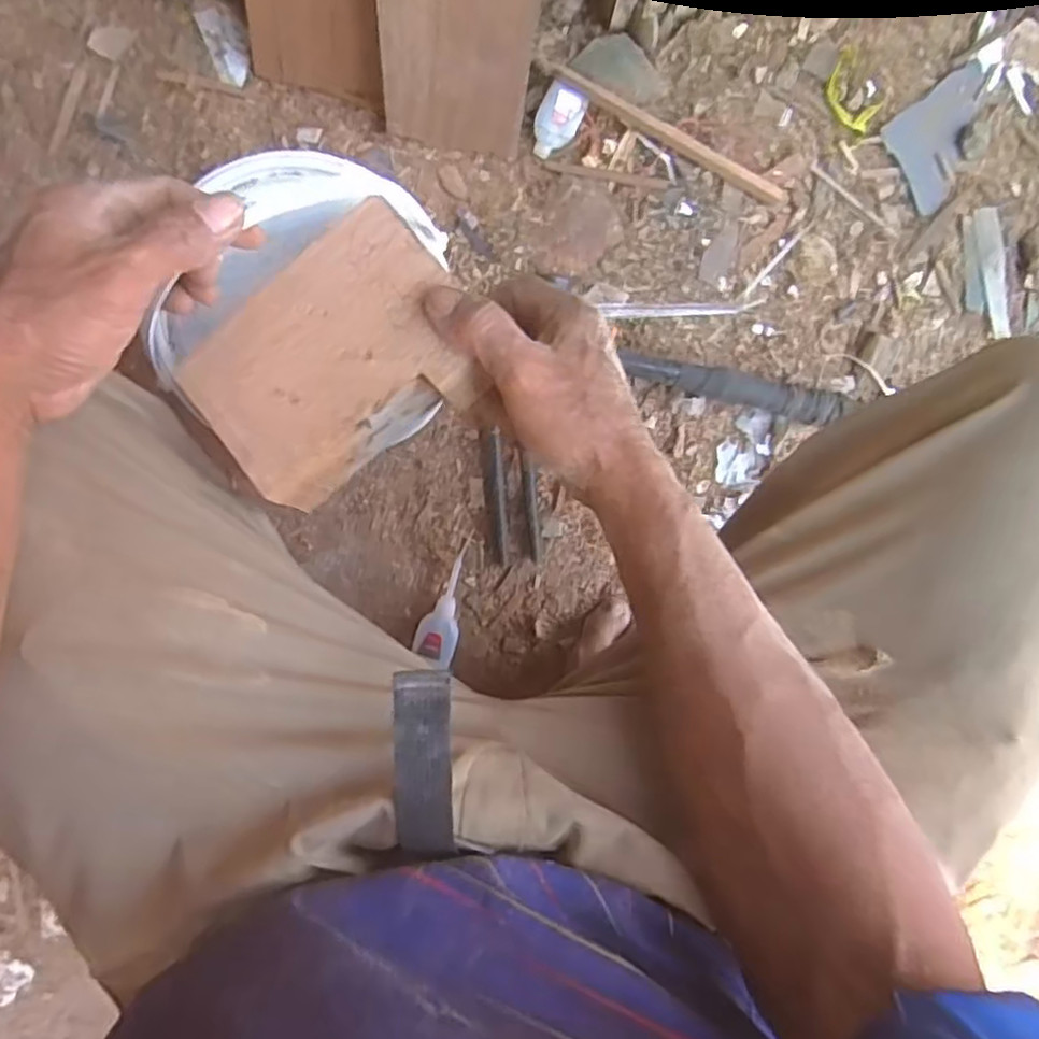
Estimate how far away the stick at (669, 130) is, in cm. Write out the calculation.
Opposite edges: (536, 60), (780, 199)
Physical span ≈ 23.2 cm
Span in the image = √((780 − 536)² + (199 − 60)²) = 281 px
Focal length ≈ 760 px
Depth = focal length × physical span / span in the image = 760 × 23.2 / 281 = 62.7 cm
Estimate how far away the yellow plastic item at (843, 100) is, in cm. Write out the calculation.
Opposite edges: (845, 49), (860, 137)
Physical span ≈ 7.5 cm
Span in the image = √((860 − 845)² + (137 − 49)²) = 89 px
Depth = focal length × physical span / span in the image = 760 × 7.5 / 89 = 64.0 cm
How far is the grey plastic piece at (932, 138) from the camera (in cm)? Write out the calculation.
Opposite edges: (973, 60), (920, 215)
Physical span ≈ 14.0 cm
Span in the image = √((973 − 920)² + (215 − 60)²) = 164 px
Depth = focal length × physical span / span in the image = 760 × 14.0 / 164 = 64.9 cm
